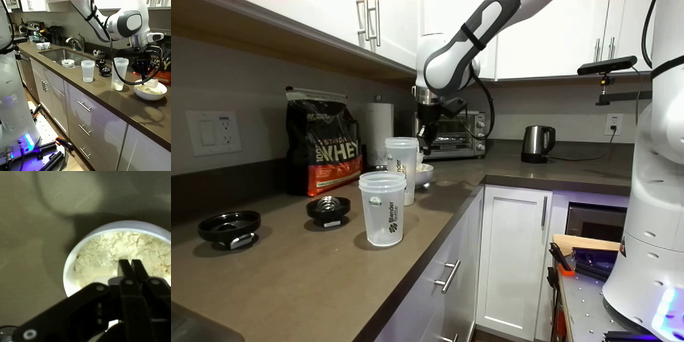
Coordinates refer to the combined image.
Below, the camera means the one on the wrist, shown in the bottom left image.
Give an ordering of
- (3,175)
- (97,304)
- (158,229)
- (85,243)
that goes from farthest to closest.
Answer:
(3,175)
(85,243)
(158,229)
(97,304)

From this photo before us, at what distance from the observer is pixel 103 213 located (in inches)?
10.98

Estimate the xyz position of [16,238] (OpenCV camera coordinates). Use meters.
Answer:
(-0.113, -0.030, 0.345)

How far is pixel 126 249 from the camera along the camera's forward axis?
23.1cm

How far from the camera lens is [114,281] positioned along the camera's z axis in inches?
5.59

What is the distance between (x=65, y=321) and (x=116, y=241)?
0.153 meters

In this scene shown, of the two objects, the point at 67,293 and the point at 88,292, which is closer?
the point at 88,292

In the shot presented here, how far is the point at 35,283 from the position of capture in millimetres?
386

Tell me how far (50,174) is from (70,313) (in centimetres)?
22.4

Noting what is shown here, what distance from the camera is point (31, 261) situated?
36.1 centimetres

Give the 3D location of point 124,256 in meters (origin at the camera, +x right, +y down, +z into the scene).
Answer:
(0.044, -0.001, 0.232)

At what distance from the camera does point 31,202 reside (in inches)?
11.91

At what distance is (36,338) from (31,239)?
268 mm

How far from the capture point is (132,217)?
0.885 ft

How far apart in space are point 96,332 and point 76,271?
0.495ft

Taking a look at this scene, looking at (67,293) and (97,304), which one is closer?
(97,304)

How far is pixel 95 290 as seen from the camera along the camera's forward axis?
0.382ft

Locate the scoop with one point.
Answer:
[102,280]
